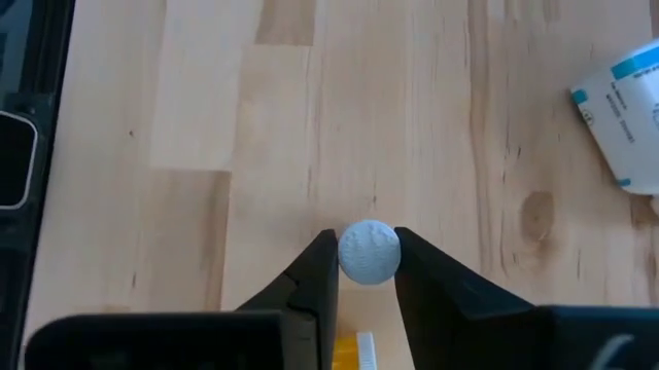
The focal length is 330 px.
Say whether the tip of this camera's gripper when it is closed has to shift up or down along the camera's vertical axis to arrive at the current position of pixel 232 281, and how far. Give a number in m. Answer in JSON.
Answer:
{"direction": "down", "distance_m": 0.028}

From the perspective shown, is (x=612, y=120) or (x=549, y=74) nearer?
(x=612, y=120)

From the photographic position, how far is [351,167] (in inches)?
6.66

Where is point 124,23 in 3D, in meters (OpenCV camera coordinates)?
(-0.116, -0.089, 0.180)

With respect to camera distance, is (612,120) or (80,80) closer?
(612,120)

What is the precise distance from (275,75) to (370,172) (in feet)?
0.234

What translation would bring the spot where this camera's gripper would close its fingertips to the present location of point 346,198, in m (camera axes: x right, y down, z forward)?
(-0.006, -0.012, 0.058)

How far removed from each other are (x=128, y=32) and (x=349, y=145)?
0.135 metres

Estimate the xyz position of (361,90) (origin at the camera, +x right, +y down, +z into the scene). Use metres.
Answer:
(0.013, -0.050, 0.175)

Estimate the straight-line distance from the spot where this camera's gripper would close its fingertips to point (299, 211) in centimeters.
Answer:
6.4

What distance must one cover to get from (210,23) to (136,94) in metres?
0.055

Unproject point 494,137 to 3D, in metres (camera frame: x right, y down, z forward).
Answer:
(0.082, -0.025, 0.172)

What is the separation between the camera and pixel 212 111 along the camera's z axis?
17.3 cm

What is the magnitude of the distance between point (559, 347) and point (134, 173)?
0.184 metres

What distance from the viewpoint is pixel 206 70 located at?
0.176m

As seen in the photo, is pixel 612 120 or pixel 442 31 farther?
pixel 442 31

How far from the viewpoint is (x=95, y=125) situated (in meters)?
0.171

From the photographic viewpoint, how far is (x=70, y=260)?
162 mm

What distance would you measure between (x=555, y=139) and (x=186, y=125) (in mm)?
191

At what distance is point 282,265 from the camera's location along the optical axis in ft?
0.532

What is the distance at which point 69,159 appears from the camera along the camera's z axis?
16.9 cm

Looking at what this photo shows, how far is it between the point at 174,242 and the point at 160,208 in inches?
0.74

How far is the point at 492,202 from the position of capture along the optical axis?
16.7 cm

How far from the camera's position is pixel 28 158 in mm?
157

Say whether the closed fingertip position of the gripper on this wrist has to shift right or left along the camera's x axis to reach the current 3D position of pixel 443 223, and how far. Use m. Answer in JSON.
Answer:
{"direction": "right", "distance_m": 0.042}
